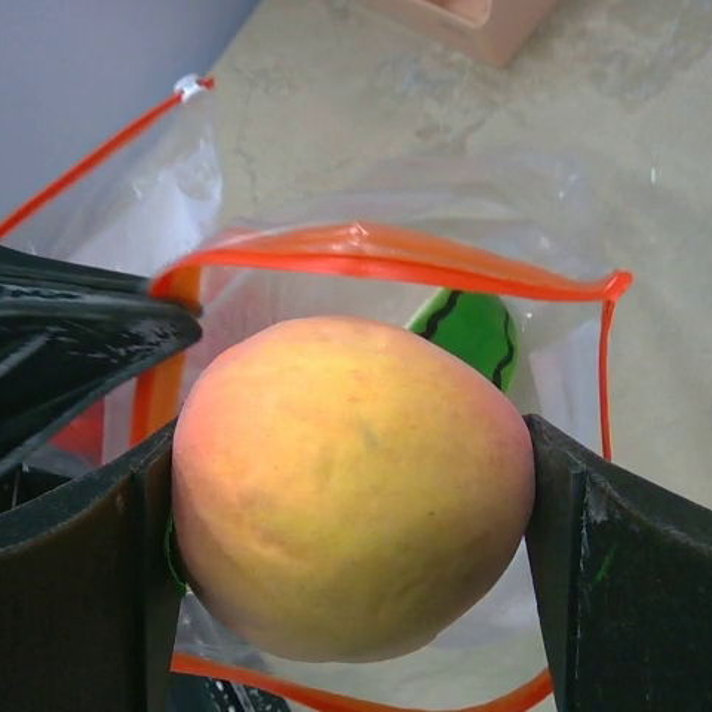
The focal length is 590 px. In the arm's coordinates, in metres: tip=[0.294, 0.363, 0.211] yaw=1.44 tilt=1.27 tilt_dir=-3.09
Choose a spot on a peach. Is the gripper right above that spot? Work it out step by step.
Peach: pixel (352, 467)
Going straight down, the gripper lands at: (359, 425)
Gap right in the image ≈ 0.024 m
Gap up in the image ≈ -0.018 m
Image right, in the arm's axes = (cos(yaw), sin(yaw)) = (cos(1.44), sin(1.44)) = (0.130, 0.991)
Image up, in the arm's axes = (-sin(yaw), cos(yaw)) = (-0.991, 0.130)
Move = gap right * image right + gap up * image up = 0.024 * (0.130, 0.991) + (-0.018) * (-0.991, 0.130) = (0.021, 0.021) m
Target = tip + move = (0.294, 0.363) + (0.021, 0.021) = (0.315, 0.384) m
Distance to move = sqrt(0.021^2 + 0.021^2) = 0.030 m
Lined up (within 0.02 m)? 0.030 >= 0.02, so no
